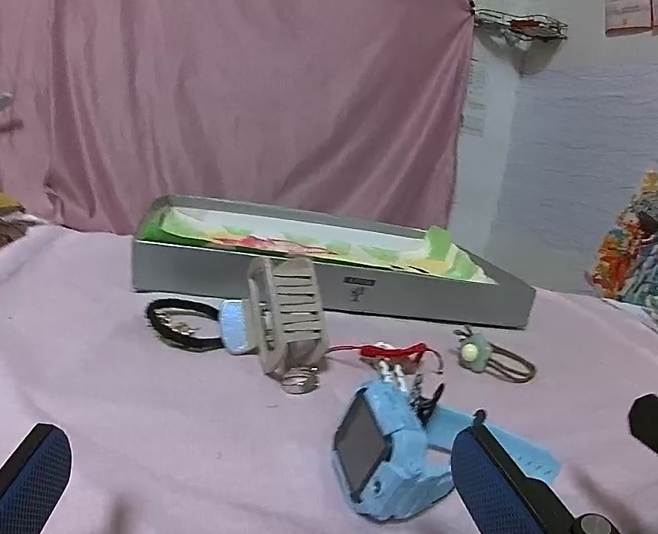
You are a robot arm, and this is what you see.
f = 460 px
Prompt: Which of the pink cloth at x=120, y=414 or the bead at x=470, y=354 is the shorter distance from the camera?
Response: pink cloth

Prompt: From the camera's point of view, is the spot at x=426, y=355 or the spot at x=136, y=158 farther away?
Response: spot at x=136, y=158

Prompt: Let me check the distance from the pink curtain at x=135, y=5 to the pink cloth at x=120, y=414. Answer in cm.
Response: 132.7

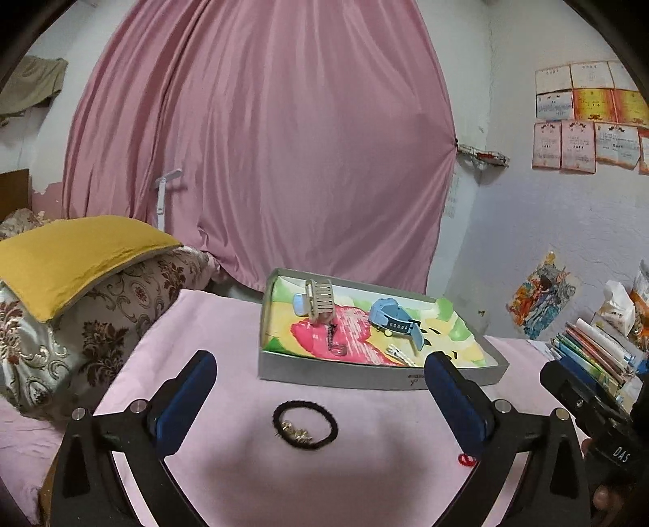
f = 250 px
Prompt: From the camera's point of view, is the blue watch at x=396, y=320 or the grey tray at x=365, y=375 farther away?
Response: blue watch

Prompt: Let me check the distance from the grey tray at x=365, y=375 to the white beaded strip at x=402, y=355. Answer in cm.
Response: 10.5

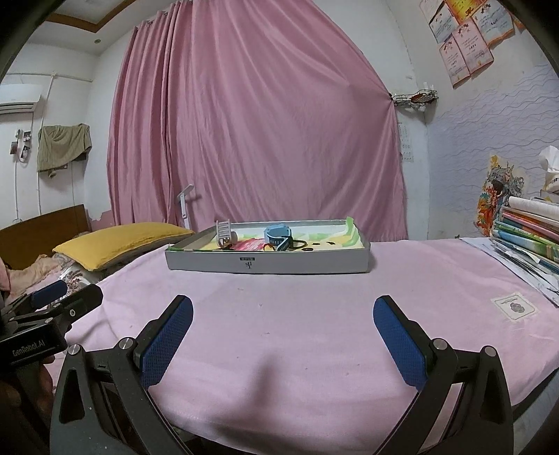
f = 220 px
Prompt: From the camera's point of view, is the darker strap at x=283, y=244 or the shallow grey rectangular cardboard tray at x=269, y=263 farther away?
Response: darker strap

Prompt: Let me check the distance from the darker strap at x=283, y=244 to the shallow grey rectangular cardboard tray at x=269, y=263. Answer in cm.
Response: 7.7

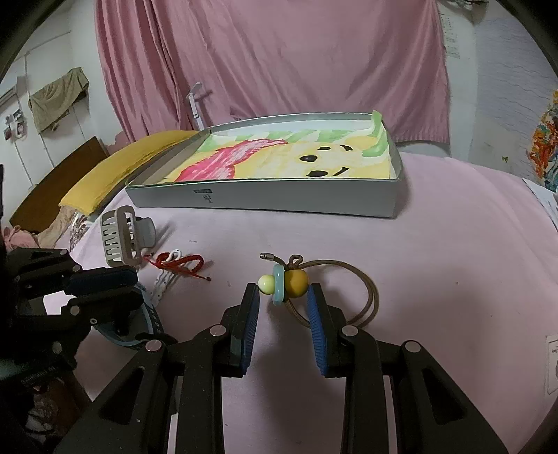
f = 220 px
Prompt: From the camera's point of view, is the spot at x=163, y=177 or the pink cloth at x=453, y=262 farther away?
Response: spot at x=163, y=177

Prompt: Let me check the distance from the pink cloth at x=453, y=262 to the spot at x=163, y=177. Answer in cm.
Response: 39.9

